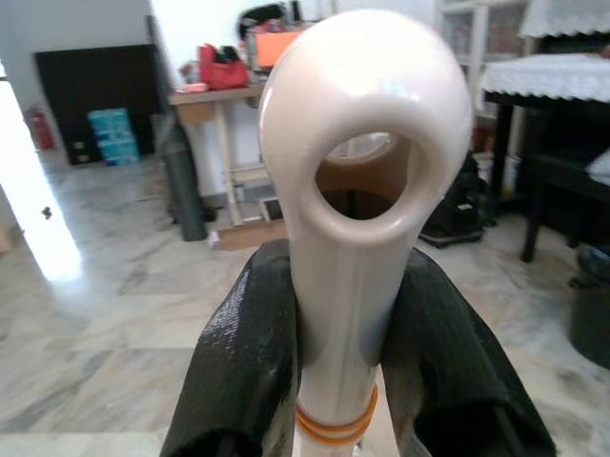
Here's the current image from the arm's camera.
Could you work out the distance between the cream broom handle at (357,189) and pixel (320,271)?
0.6 inches

Tell me whether pixel (315,387) is closer to the camera than the cream broom handle at (357,189). (yes/no)
no

Pixel (584,377) and pixel (578,89): distance?
34.7 inches

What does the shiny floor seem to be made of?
Marble or polished stone tiles.

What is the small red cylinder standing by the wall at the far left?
It looks like a fire extinguisher.

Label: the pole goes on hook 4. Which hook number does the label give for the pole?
The label says the pole goes on hook 4.

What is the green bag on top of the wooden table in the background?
The bag is red, not green.

